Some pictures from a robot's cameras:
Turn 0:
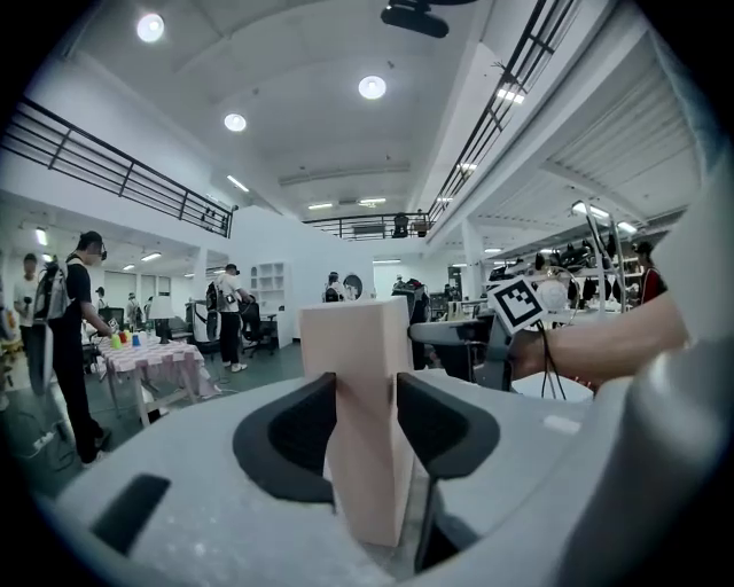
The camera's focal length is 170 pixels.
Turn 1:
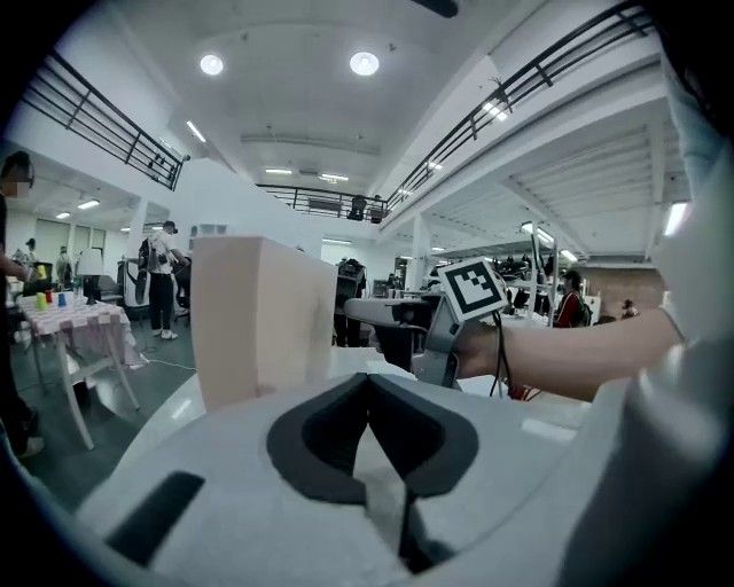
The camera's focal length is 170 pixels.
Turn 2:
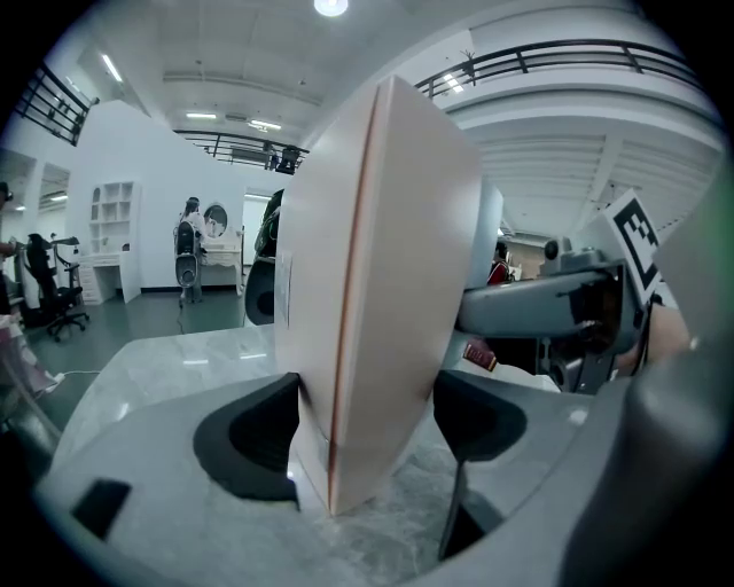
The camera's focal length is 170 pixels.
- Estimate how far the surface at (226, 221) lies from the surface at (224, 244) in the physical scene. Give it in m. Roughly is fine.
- Approx. 0.4 meters.
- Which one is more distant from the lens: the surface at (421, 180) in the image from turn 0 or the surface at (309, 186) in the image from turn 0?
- The surface at (309, 186) in the image from turn 0.
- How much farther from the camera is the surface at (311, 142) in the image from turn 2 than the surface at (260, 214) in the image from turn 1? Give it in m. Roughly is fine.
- 2.1 meters.
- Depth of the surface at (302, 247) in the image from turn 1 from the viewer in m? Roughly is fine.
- Approx. 3.5 meters.
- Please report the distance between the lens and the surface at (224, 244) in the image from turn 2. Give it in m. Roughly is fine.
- Approx. 2.4 meters.
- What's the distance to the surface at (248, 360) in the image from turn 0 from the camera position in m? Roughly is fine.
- Approx. 2.5 meters.
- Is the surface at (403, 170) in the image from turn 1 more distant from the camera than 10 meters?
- No.
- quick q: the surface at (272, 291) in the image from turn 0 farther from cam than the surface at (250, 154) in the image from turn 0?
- No.
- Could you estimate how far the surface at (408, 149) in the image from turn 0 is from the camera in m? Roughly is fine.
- Approx. 4.8 meters.
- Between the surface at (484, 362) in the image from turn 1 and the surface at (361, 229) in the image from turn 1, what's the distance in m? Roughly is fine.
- Approx. 5.4 meters.
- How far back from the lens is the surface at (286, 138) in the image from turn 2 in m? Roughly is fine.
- Approx. 5.4 meters.
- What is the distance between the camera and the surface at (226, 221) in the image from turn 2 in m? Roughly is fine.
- Approx. 2.4 meters.
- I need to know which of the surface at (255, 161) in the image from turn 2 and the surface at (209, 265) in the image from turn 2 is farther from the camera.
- The surface at (255, 161) in the image from turn 2.
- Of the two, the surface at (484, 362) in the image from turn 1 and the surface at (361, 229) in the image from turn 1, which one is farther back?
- The surface at (361, 229) in the image from turn 1.
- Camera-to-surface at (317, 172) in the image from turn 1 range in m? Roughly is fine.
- Approx. 6.8 meters.
